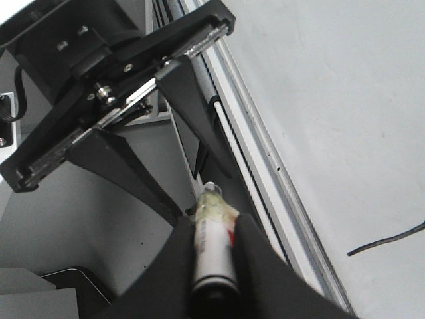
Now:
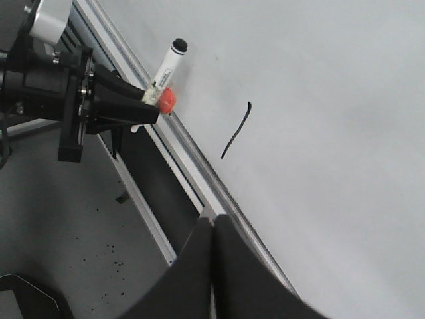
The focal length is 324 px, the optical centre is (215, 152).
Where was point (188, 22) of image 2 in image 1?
[343, 75]
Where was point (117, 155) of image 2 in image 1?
[198, 176]
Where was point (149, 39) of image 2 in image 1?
[273, 78]
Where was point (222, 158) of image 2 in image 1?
[349, 255]
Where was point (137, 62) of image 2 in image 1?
[248, 98]
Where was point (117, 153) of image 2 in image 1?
[198, 174]
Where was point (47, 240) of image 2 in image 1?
[115, 239]
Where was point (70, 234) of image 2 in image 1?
[137, 237]
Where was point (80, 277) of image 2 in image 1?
hidden
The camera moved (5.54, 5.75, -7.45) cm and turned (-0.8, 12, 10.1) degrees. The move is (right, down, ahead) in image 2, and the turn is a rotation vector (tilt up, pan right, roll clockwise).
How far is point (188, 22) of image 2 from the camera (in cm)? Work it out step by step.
Match in image 1: (343, 75)
Lens distortion: small
With the camera's turn undone = (343, 75) rotated by (0.8, -12, -10.1) degrees = (255, 60)
Disparity in x = 255 - 188 = 67 px
Pixels from centre = 255 - 215 = 40 px
Depth = (focal length × move right - pixels from centre × move ahead) / disparity = (324 × 5.54 - 40 × (-7.45)) / 67 = (1794.96 - (-298)) / 67 = 2092.96 / 67 = 31.2 cm
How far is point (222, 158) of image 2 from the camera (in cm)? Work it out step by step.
Match in image 1: (349, 255)
Lens distortion: small
With the camera's turn undone = (349, 255) rotated by (0.8, -12, -10.1) degrees = (289, 226)
Disparity in y = 226 - 158 = 68 px
Pixels from centre = 226 - 152 = 74 px
Depth = (focal length × move down - pixels from centre × move ahead) / disparity = (324 × 5.75 - 74 × (-7.45)) / 68 = (1863 - (-551.3)) / 68 = 2414.3 / 68 = 35.5 cm
